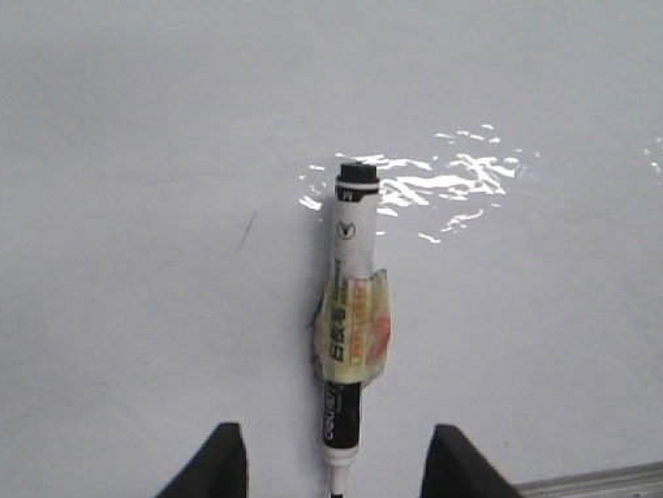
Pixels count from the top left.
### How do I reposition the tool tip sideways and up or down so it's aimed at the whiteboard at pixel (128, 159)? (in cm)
7.1 cm to the left, 3.4 cm up.

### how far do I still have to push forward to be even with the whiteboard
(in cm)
13.3 cm.

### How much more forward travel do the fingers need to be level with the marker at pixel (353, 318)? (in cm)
10.5 cm.

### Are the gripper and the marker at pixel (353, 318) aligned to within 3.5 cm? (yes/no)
Yes.

